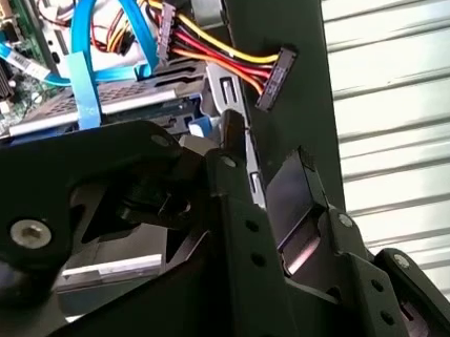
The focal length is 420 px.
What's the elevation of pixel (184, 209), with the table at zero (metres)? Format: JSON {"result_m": 0.244}
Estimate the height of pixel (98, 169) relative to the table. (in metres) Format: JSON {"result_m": 0.261}
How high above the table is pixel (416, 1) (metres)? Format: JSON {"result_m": 0.000}
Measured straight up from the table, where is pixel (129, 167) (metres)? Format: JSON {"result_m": 0.254}
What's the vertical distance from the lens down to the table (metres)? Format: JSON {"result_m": 0.342}
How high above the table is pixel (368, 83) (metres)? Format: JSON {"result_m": 0.000}
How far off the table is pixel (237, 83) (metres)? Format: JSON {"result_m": 0.169}
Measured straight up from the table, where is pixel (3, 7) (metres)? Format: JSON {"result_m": 0.026}
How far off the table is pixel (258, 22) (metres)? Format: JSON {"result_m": 0.174}
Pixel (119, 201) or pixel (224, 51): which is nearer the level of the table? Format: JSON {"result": "pixel (224, 51)"}
